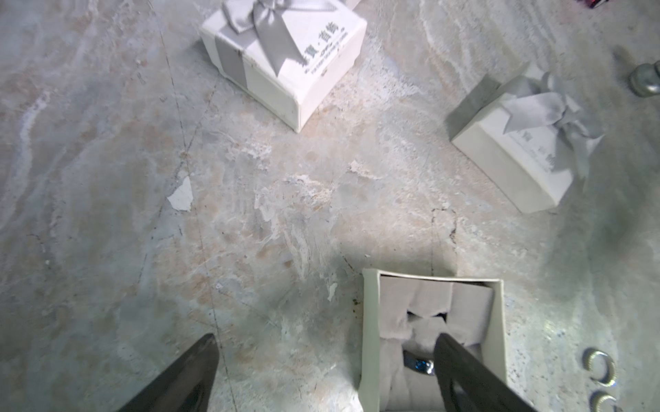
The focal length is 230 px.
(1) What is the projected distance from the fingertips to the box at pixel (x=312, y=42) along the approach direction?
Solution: 0.104 meters along the approach axis.
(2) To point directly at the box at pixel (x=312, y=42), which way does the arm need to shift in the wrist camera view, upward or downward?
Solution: Head up to aim at the box at pixel (x=312, y=42).
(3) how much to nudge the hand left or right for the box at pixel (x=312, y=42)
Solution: Should be 0.008 meters to the left.
